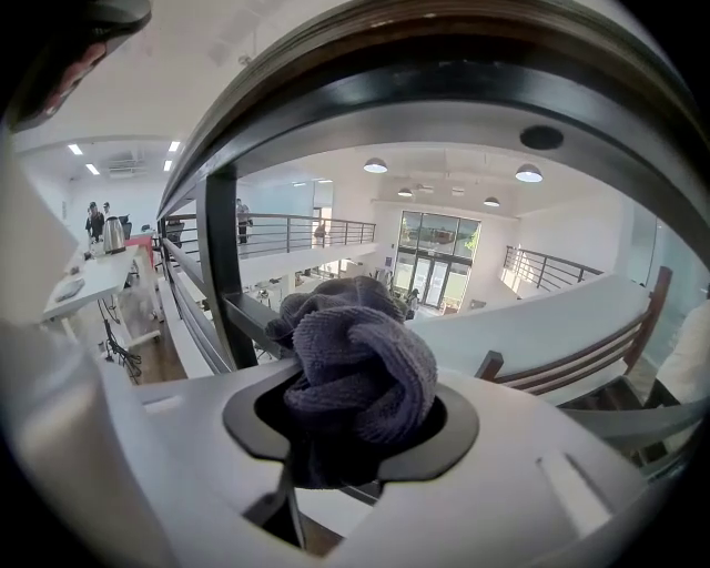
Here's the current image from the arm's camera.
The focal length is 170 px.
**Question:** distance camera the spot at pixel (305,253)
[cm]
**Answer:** Approximately 323.5 centimeters.

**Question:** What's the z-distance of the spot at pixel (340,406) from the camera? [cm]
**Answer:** Approximately 10.5 centimeters.

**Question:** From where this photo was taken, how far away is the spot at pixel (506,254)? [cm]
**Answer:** Approximately 404.2 centimeters.

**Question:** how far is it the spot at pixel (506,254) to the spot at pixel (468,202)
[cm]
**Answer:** Approximately 196.8 centimeters.

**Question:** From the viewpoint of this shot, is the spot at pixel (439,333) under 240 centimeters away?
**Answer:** Yes.

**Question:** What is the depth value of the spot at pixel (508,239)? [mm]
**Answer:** Approximately 3885 millimeters.

